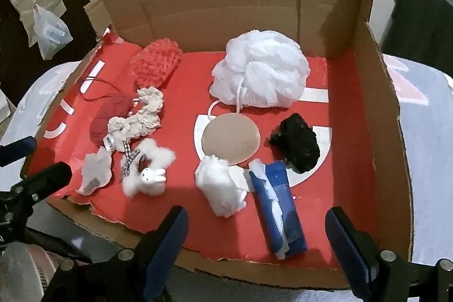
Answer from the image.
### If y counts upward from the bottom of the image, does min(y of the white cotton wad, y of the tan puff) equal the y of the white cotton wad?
Yes

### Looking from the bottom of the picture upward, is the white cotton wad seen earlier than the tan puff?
Yes

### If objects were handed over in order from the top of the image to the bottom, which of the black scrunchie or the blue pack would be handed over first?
The black scrunchie

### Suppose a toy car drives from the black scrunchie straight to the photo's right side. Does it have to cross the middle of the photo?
No

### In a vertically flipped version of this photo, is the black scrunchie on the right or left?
Right

